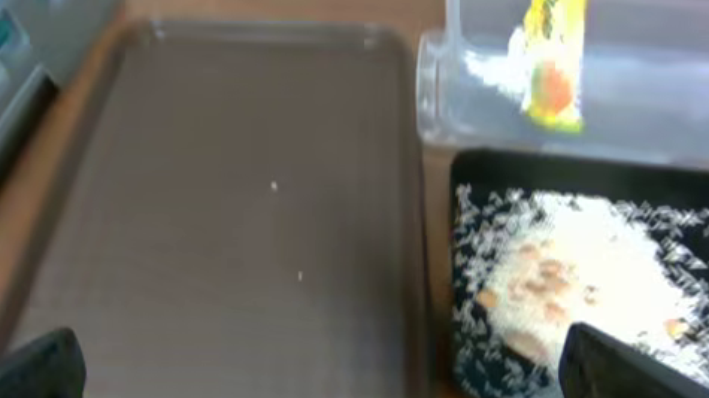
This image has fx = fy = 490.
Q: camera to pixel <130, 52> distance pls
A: 18.5 in.
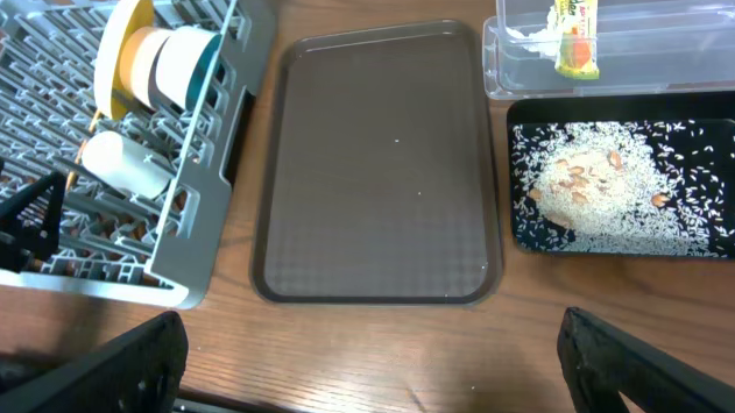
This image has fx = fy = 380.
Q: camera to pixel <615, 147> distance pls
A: 17.5 in.
